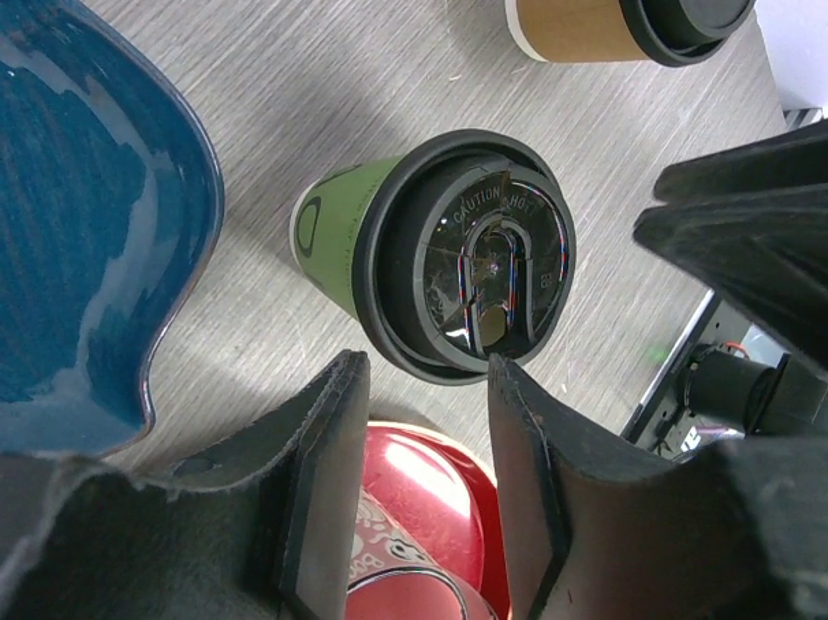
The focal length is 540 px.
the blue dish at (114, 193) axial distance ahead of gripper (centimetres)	7.8
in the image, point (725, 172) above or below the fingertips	above
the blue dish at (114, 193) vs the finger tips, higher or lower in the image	higher
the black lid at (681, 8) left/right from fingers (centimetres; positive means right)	10.9
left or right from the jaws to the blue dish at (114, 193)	left
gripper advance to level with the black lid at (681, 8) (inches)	6.2
